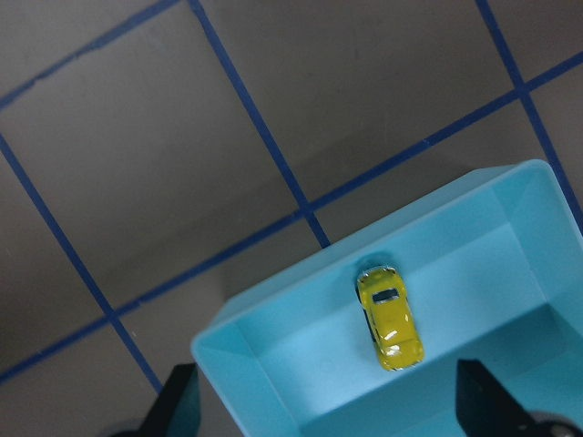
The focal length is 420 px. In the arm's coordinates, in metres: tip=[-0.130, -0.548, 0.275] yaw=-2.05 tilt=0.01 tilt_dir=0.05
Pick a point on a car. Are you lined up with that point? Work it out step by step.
Car: at (381, 291)
Spot straight below the gripper: (307, 246)
Gap right in the image ~ 0.070 m
Gap up in the image ~ -0.039 m
Image right, in the arm's axes = (cos(yaw), sin(yaw)) = (cos(-2.05), sin(-2.05)) = (-0.461, -0.887)
Image up, in the arm's axes = (-sin(yaw), cos(yaw)) = (0.887, -0.461)
Move = gap right * image right + gap up * image up = 0.070 * (-0.461, -0.887) + (-0.039) * (0.887, -0.461) = (-0.067, -0.044) m
Goal = tip + move = (-0.130, -0.548) + (-0.067, -0.044) = (-0.197, -0.592) m
Distance to move = sqrt((-0.067)**2 + (-0.044)**2) = 0.080 m
Lined up (within 0.02 m)? 0.080 >= 0.02, so no
